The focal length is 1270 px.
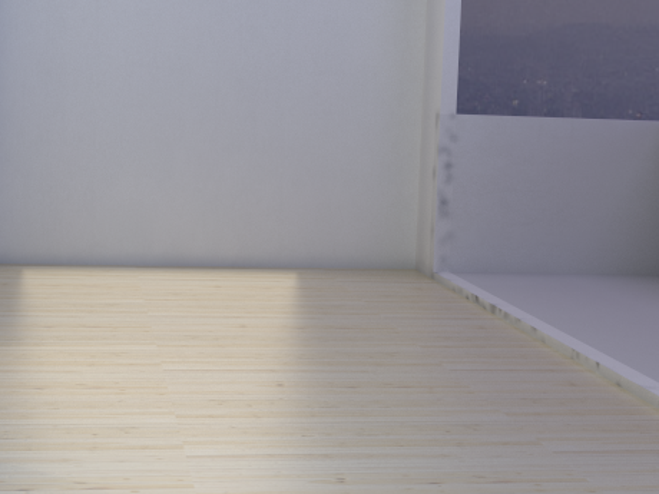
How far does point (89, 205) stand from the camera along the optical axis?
5953 millimetres

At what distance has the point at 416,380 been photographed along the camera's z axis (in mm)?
3881

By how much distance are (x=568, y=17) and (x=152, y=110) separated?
4.24m

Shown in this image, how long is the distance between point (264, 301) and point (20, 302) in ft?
3.17

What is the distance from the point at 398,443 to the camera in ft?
10.5

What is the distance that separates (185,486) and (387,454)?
54cm

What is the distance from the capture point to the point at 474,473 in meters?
2.96

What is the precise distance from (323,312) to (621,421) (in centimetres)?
170

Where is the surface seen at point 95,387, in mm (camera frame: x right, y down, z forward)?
(-665, 397, 3619)

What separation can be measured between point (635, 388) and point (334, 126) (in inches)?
105

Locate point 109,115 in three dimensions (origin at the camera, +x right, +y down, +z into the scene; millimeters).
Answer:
(-1033, -619, 5918)

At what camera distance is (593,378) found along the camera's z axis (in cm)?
401

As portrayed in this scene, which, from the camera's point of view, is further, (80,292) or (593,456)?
(80,292)

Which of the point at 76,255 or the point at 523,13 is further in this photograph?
the point at 523,13

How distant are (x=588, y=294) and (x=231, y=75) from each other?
6.38 feet

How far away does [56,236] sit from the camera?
595 cm

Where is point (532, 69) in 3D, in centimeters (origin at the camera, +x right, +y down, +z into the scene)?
(150, -132, 940)

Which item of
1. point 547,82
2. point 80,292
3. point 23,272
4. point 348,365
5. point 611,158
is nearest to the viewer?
point 348,365

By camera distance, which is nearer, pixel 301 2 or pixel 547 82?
pixel 301 2

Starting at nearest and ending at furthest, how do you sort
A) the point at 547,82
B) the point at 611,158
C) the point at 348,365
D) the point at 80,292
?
1. the point at 348,365
2. the point at 80,292
3. the point at 611,158
4. the point at 547,82

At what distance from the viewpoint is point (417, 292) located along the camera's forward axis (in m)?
5.55

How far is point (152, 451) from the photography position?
3.02 metres

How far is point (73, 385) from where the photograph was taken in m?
3.62
